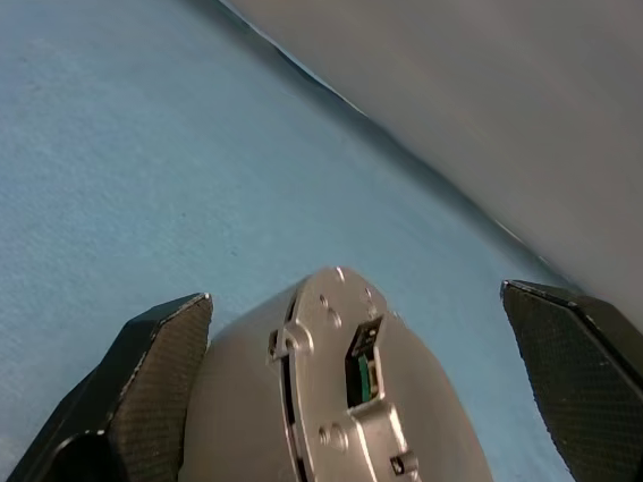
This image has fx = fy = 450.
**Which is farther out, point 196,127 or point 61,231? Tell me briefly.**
It's point 196,127.

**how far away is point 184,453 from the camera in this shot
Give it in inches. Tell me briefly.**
About 3.3 in.

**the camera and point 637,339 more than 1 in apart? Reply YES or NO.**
YES.

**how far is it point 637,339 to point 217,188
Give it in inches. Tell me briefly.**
I'd say 7.8 in.

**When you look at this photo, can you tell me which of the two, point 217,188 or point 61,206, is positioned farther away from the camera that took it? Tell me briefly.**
Point 217,188 is deeper.

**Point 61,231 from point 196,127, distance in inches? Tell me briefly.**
It comes to 4.9 in.

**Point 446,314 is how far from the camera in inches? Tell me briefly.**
That's 11.5 in.

